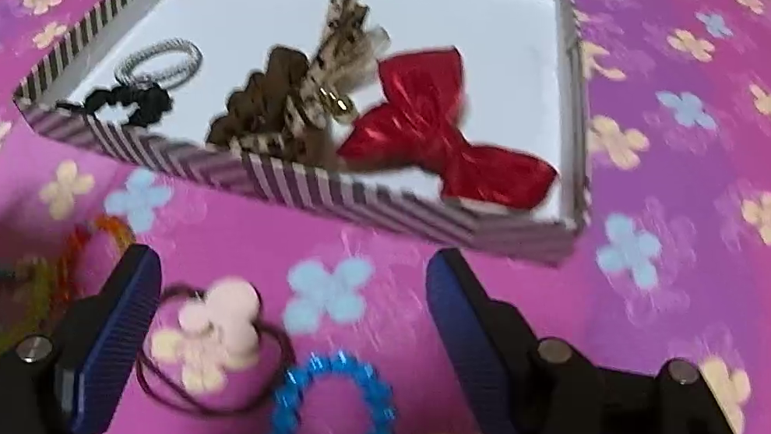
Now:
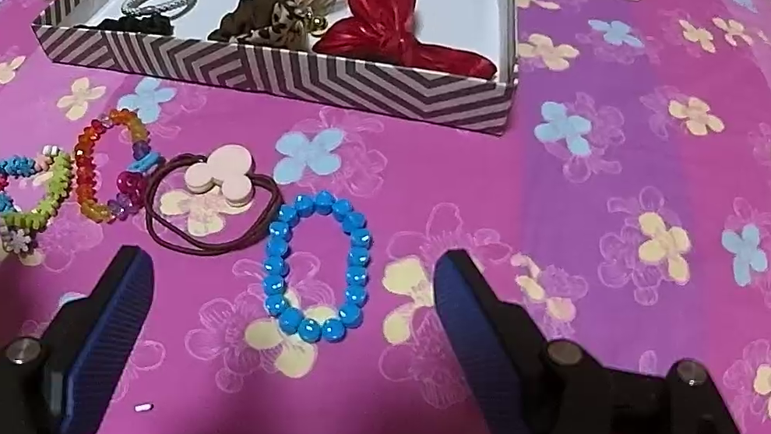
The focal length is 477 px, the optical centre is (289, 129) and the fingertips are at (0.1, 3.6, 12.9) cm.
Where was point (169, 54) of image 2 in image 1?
[162, 154]
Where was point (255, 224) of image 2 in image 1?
[260, 386]
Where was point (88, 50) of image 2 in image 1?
[71, 133]
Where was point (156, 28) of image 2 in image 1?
[151, 106]
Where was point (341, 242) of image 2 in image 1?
[360, 417]
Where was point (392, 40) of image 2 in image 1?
[435, 140]
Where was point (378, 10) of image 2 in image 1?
[418, 98]
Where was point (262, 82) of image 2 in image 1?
[274, 194]
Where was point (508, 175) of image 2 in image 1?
[565, 321]
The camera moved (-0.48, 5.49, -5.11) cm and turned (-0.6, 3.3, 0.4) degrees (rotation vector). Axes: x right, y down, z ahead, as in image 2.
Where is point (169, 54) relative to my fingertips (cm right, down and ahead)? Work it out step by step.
Match in image 1: (162, 154)
Lens distortion: small
Corrected for the turn = (162, 154) rotated by (0.6, -3.3, -0.4) degrees = (132, 150)
Disparity in y = 150 - 54 = 96 px
Pixels from centre = 150 - 129 = 21 px
Depth = (focal length × move down - pixels from centre × move ahead) / disparity = (477 × 5.49 - 21 × (-5.11)) / 96 = (2618.73 - (-107.31)) / 96 = 2726.04 / 96 = 28.4 cm
Right of the camera ≈ -7.3 cm
Down from the camera ≈ -4.6 cm
Offset = (right, down, depth) - fingertips = (-7.3, -4.6, 28.4) - (0.1, 3.6, 12.9) = (-7.4, -8.2, 15.5) cm
Would the fingertips close on that exact spot? no
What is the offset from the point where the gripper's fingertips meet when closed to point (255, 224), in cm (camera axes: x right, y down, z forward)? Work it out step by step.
Match in image 1: (260, 386)
Lens distortion: too large to triangulate
Depth by eye ≈ 21.3 cm
Right of the camera = (x - centre x) × depth / focal length = (255 - 289) × 21.3 / 477 = -1.5 cm
Down from the camera = (y - centre y) × depth / focal length = (224 - 129) × 21.3 / 477 = 4.2 cm
Offset = (right, down, depth) - fingertips = (-1.5, 4.2, 21.3) - (0.1, 3.6, 12.9) = (-1.6, 0.6, 8.4) cm
Would the fingertips close on that exact spot? no
